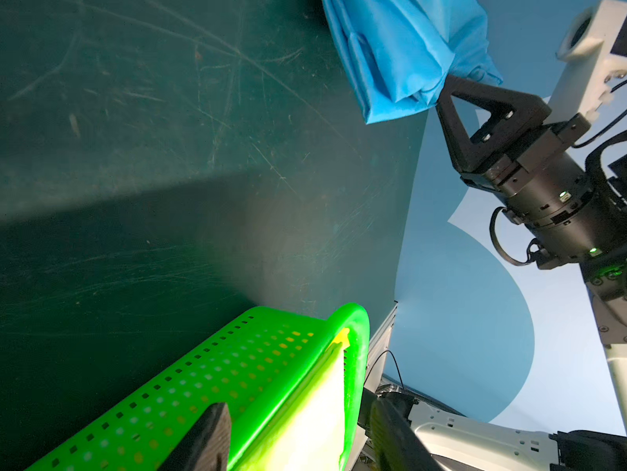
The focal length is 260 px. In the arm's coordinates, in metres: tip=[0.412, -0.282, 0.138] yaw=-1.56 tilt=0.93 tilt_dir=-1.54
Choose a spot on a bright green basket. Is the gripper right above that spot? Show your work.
Bright green basket: pixel (249, 367)
Where the gripper would land: (146, 279)
Gap right in the picture ~ 0.025 m
Gap up in the picture ~ -0.055 m
Picture right, in the arm's axes = (cos(yaw), sin(yaw)) = (cos(-1.56), sin(-1.56)) = (0.011, -1.000)
Picture up, in the arm's axes = (-sin(yaw), cos(yaw)) = (1.000, 0.011)
Move = gap right * picture right + gap up * picture up = 0.025 * (0.011, -1.000) + (-0.055) * (1.000, 0.011) = (-0.055, -0.026) m
Target = tip + move = (0.412, -0.282) + (-0.055, -0.026) = (0.357, -0.308) m
Length of the move = sqrt((-0.055)**2 + (-0.026)**2) = 0.061 m
Lined up (within 0.02 m)? 0.061 >= 0.02, so no
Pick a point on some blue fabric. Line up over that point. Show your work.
Blue fabric: pixel (403, 43)
Where the gripper would land: (146, 279)
Gap right in the picture ~ 0.164 m
Gap up in the picture ~ 0.123 m
Picture right, in the arm's axes = (cos(yaw), sin(yaw)) = (cos(-1.56), sin(-1.56)) = (0.011, -1.000)
Picture up, in the arm's axes = (-sin(yaw), cos(yaw)) = (1.000, 0.011)
Move = gap right * picture right + gap up * picture up = 0.164 * (0.011, -1.000) + 0.123 * (1.000, 0.011) = (0.125, -0.163) m
Target = tip + move = (0.412, -0.282) + (0.125, -0.163) = (0.537, -0.445) m
Length of the move = sqrt(0.125**2 + (-0.163)**2) = 0.205 m
Lined up already (within 0.02 m)? 0.205 >= 0.02, so no
